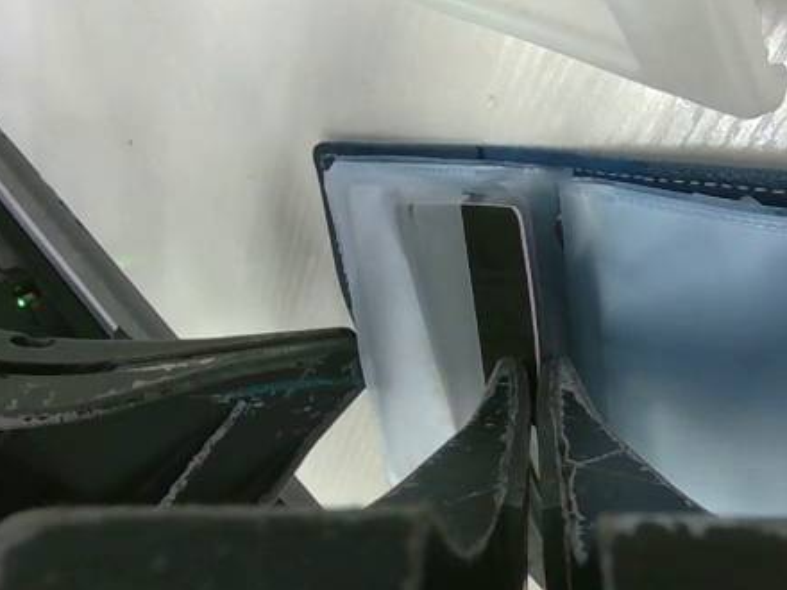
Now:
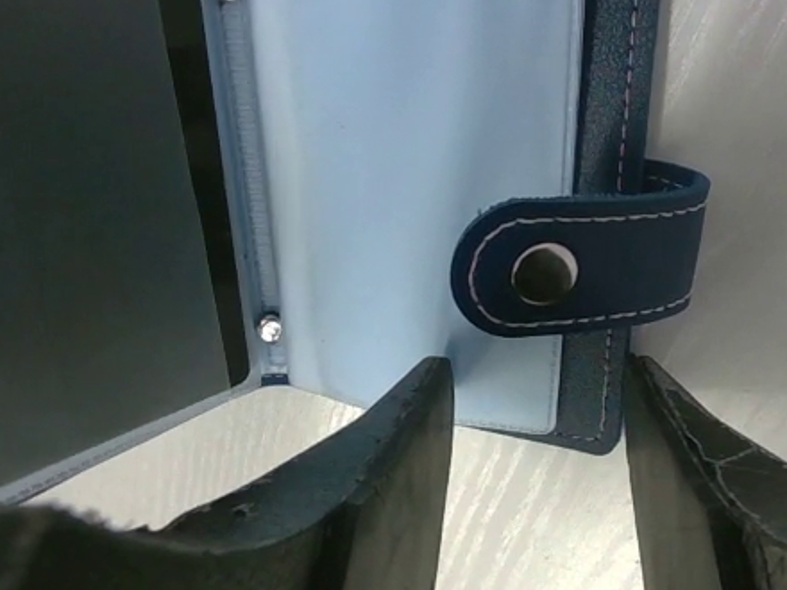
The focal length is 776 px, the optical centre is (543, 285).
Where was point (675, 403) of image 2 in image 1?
on the gripper
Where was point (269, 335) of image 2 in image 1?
hidden
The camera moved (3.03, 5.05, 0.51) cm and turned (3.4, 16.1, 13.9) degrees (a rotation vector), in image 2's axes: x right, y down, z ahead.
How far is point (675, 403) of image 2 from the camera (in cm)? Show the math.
Match in image 1: it moves with the camera, so can't triangulate
Depth ≈ 11.5 cm
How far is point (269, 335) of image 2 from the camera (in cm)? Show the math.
Match in image 1: hidden, so can't triangulate
Depth ≈ 16.3 cm
